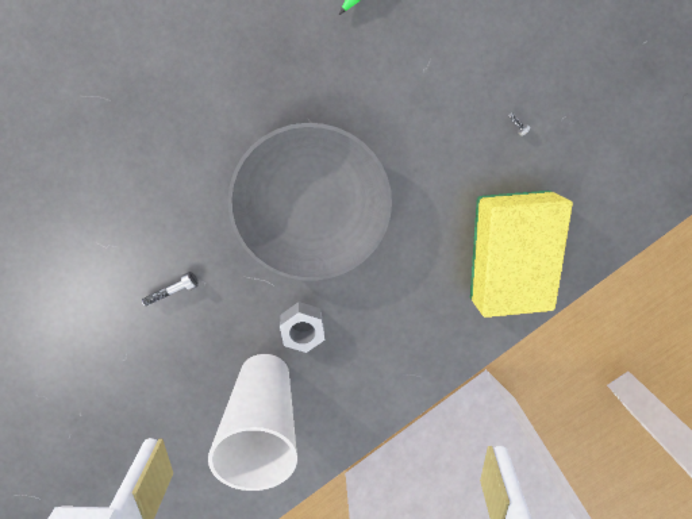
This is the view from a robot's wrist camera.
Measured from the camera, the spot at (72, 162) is 13.2 inches away.
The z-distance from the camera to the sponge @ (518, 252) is 14.2 inches.
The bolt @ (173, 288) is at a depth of 14.7 inches.
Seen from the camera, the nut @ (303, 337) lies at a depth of 16.0 inches.
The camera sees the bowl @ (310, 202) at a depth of 14.1 inches.
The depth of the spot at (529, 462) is 48.6 inches.
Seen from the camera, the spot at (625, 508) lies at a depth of 78.9 inches.
